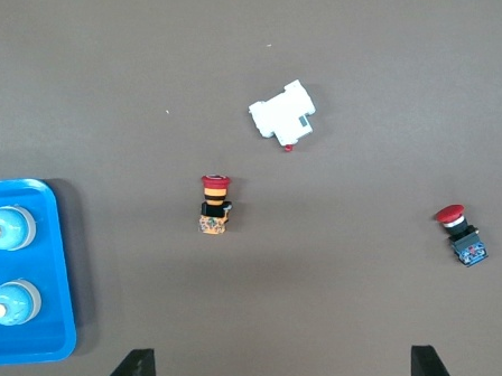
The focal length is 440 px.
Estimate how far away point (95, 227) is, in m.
0.624
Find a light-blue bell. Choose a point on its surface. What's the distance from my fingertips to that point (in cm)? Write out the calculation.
Where the fingertips would meet: pixel (283, 355), depth ≈ 16.4 cm
Light-blue bell: pixel (9, 226), depth ≈ 59.0 cm
Forward = object depth - fingertip depth = 59.0 - 16.4 = 42.6 cm
Right of the fingertips ≈ -40.4 cm
Down from the fingertips ≈ -2.0 cm
Total distance = sqrt(forward^2 + right^2 + down^2) = sqrt(42.6^2 + (-40.4)^2 + (-2.0)^2) = 58.7 cm
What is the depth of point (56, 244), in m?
0.597
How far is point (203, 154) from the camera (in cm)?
60.4
